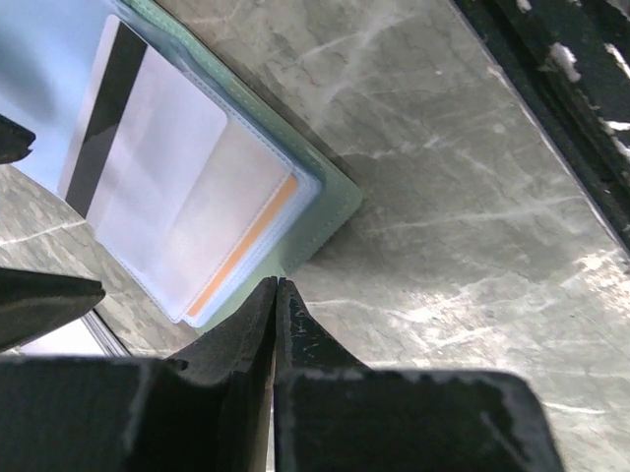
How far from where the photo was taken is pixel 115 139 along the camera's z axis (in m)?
0.159

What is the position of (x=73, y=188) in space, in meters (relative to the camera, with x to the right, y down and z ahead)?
(-0.105, -0.021, 0.180)

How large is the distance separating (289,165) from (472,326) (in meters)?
0.081

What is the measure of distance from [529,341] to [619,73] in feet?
0.265

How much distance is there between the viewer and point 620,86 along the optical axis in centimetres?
10.3

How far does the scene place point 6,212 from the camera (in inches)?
8.98

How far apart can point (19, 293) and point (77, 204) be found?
9.0 cm

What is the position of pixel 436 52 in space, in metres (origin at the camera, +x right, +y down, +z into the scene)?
(0.032, -0.049, 0.115)

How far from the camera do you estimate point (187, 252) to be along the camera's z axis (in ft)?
0.547

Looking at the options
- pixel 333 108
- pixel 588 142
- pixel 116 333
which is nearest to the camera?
pixel 588 142

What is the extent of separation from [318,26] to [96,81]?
86 millimetres

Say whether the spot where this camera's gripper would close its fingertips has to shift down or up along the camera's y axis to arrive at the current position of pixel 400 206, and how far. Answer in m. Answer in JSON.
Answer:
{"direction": "up", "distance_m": 0.028}

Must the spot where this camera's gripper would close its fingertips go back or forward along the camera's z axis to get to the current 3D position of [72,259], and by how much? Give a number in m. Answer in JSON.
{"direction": "forward", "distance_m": 0.071}

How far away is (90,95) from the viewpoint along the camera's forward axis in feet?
0.514

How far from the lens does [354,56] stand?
0.124 metres

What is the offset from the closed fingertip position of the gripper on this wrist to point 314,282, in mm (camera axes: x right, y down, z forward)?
(13, -1, 14)

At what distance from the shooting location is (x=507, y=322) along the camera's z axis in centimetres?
13.9

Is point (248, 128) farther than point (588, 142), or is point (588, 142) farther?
point (248, 128)

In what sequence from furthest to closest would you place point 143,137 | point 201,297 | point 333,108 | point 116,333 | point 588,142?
point 116,333
point 201,297
point 143,137
point 333,108
point 588,142

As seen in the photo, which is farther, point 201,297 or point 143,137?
point 201,297

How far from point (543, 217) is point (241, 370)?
96 millimetres

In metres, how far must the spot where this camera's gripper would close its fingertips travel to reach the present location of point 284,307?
0.037

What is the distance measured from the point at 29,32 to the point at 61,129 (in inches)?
1.46

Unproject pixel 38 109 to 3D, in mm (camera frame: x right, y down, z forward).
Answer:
(-117, -53, 173)

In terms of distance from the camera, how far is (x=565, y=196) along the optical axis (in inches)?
4.63

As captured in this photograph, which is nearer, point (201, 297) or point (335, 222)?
point (335, 222)

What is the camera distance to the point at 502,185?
12.3 centimetres
